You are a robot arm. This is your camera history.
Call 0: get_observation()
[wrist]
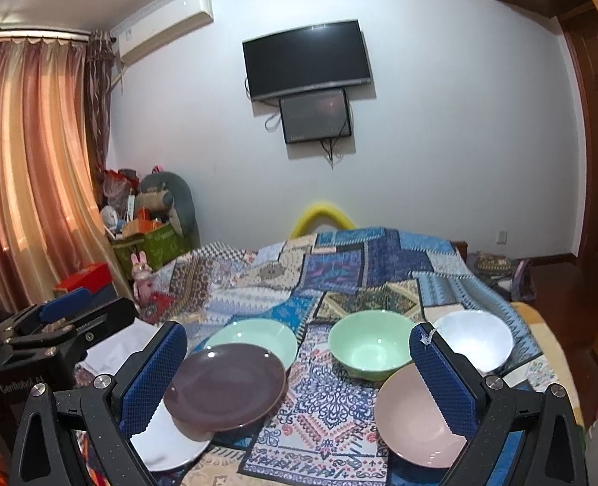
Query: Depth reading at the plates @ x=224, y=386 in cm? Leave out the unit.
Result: 35.7
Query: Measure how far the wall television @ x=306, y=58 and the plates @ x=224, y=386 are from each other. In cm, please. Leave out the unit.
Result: 160.1
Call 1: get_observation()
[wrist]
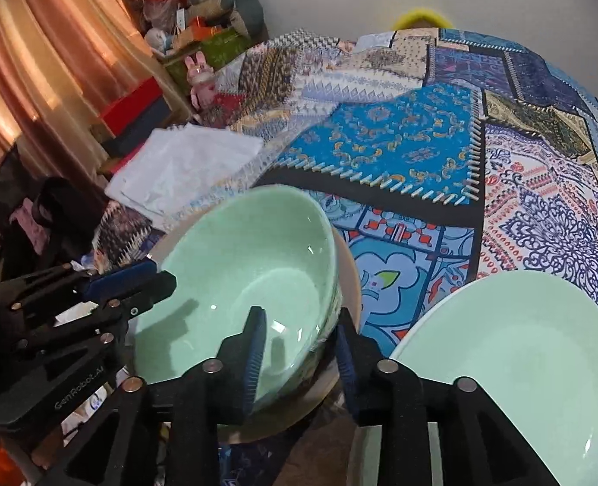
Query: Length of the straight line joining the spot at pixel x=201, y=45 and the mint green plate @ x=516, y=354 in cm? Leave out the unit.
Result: 154.8
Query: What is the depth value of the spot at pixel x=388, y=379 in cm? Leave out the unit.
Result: 6.9
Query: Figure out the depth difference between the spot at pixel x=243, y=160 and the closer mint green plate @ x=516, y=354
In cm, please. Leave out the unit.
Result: 41.6
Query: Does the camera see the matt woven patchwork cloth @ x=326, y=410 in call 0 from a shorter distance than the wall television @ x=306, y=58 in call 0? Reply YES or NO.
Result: YES
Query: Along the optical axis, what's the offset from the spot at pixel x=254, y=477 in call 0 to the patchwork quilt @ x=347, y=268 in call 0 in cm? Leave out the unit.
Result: 60.0
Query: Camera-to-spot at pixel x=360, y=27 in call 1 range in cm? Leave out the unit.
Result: 105.9
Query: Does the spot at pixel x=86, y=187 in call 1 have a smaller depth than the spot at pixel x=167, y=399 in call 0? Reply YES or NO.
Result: NO
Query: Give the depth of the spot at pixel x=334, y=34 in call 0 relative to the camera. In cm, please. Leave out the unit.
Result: 119.6
